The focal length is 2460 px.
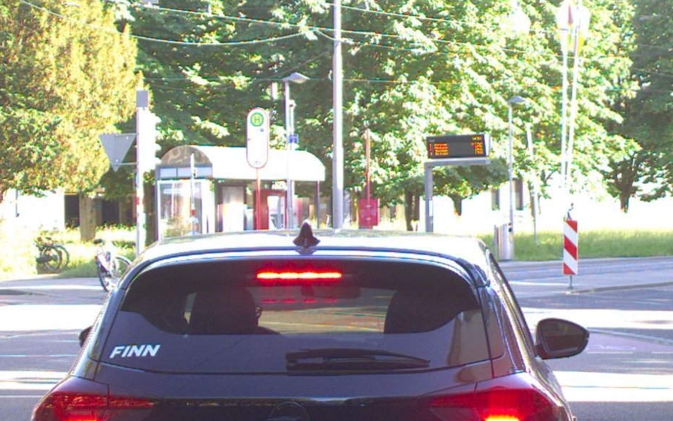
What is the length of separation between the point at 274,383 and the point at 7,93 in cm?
5822

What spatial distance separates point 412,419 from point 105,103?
5715 cm

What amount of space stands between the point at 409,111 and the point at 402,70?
1633mm

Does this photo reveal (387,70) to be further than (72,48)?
Yes

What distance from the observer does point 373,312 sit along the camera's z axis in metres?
7.32

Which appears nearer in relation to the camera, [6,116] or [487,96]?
[6,116]

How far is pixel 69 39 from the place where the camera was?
63142 mm

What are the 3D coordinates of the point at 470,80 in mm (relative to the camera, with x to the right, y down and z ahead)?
(4341, -4160, 79505)

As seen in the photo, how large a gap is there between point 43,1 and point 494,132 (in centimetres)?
1809

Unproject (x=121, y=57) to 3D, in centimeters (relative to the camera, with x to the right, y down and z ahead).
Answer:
(-555, -393, 6394)

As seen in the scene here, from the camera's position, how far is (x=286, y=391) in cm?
700

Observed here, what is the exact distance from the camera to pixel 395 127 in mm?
76240

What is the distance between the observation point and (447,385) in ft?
23.0

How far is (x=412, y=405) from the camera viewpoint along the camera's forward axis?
6.98m

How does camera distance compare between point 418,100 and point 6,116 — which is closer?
point 6,116

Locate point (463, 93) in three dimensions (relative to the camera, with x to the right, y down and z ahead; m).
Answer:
(4.11, -3.75, 79.59)

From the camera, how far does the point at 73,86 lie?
64.1 meters

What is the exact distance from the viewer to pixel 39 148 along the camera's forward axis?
64.4 meters

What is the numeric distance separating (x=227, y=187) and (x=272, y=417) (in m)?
52.3

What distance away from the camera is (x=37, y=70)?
64240 millimetres

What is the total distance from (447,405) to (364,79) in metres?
59.5
